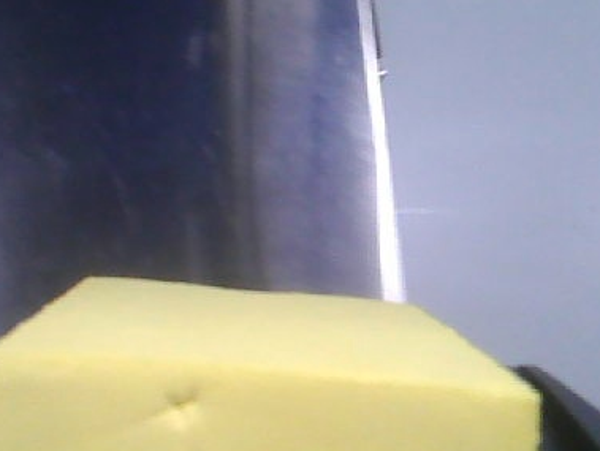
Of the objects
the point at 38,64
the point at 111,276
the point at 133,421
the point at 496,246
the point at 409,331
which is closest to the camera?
the point at 133,421

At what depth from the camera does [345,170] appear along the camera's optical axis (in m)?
0.280

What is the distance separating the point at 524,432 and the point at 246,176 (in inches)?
7.96

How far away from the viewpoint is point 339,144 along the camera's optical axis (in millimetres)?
286

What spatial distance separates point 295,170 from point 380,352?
0.629 ft

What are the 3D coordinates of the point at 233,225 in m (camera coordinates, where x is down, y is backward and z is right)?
(0.000, -0.267, -0.023)

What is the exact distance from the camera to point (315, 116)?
29.1 centimetres

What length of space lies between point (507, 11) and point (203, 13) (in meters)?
0.992

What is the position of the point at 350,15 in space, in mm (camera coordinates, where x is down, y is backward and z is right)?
(-85, -320, 20)

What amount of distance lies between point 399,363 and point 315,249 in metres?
0.178

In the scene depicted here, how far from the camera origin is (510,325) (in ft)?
3.531

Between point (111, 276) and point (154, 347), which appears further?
point (111, 276)

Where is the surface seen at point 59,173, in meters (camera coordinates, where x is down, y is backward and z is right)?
(-0.019, -0.273, -0.085)

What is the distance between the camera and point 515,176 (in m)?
1.112

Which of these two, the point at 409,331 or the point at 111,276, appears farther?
the point at 111,276

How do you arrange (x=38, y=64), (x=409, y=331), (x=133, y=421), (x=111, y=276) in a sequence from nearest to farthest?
(x=133, y=421)
(x=409, y=331)
(x=111, y=276)
(x=38, y=64)

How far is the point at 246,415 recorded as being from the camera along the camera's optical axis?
0.081 meters

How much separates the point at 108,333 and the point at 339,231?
182mm

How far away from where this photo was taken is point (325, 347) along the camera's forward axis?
0.090 metres

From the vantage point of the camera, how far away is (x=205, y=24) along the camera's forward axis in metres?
0.310

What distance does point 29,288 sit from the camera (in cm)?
26.0

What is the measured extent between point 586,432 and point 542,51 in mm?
1181

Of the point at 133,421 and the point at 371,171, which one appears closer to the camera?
the point at 133,421
